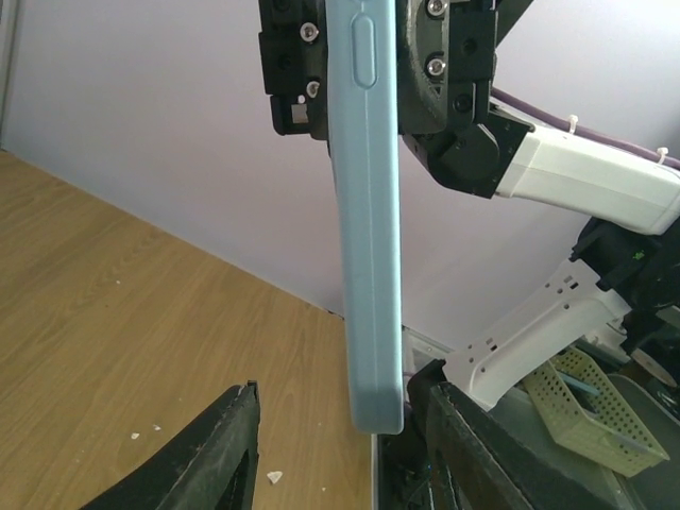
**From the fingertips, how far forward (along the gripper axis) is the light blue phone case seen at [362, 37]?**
1.0 centimeters

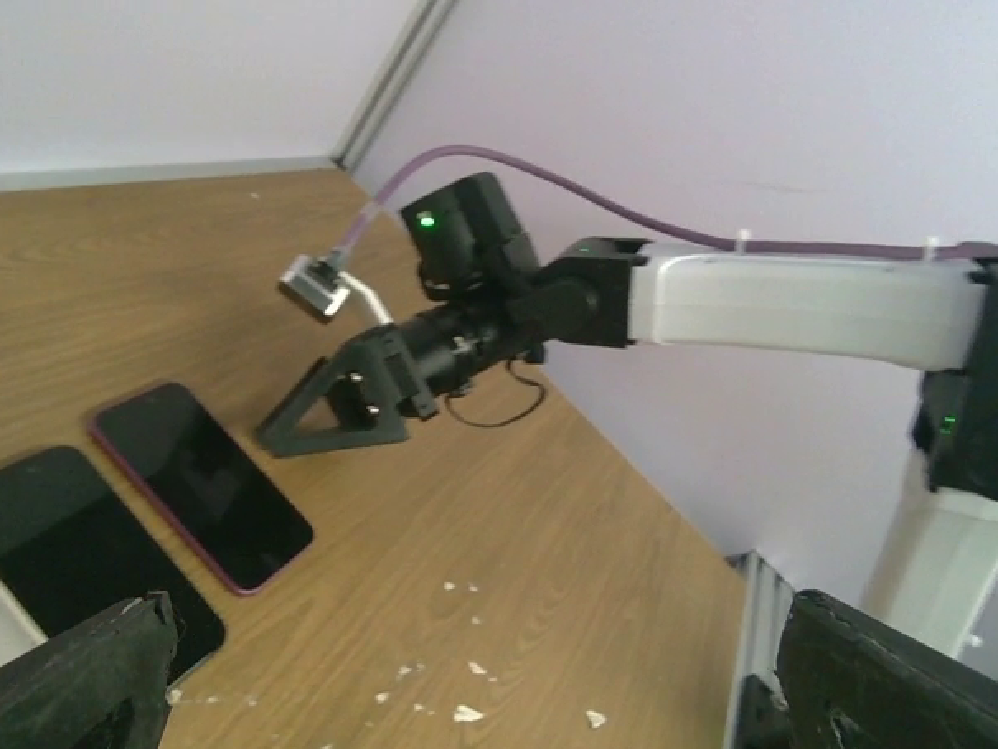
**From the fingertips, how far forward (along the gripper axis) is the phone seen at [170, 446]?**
28.4 centimeters

